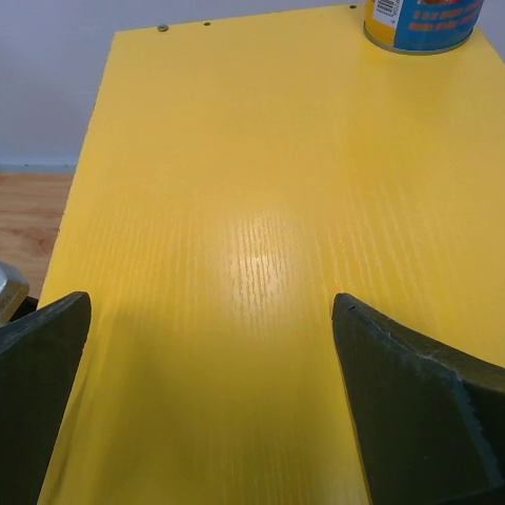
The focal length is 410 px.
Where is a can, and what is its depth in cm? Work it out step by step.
Pixel: (413, 26)
Edges: (364, 27), (472, 27)
Size in pixels = 472 - 364 = 108 px
Real size ~ 6.0 cm
Distance = focal length * real size / size in pixels = 410 * 6.0 / 108 = 22.8 cm
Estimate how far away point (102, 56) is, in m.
0.580
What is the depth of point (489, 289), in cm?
15.0
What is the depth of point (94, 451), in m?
0.131
